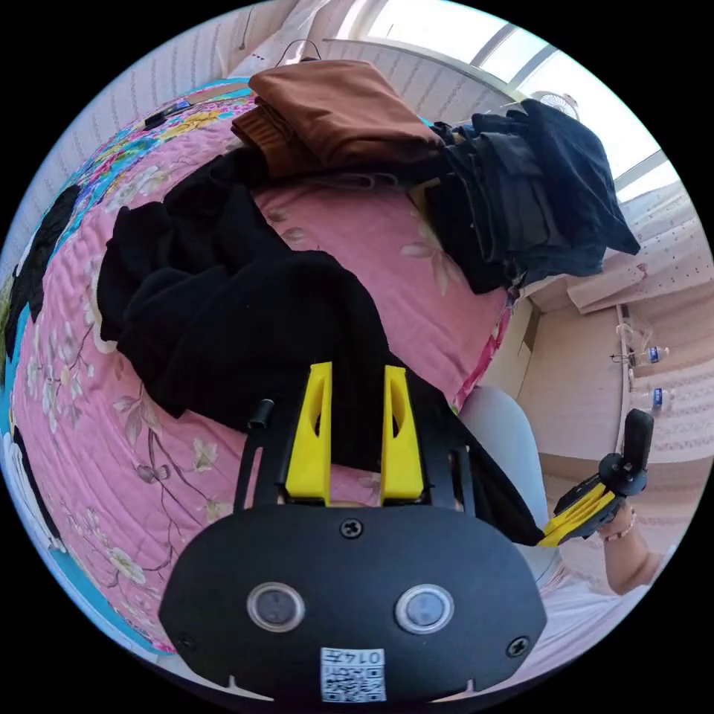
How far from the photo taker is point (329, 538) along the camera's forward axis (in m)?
0.043
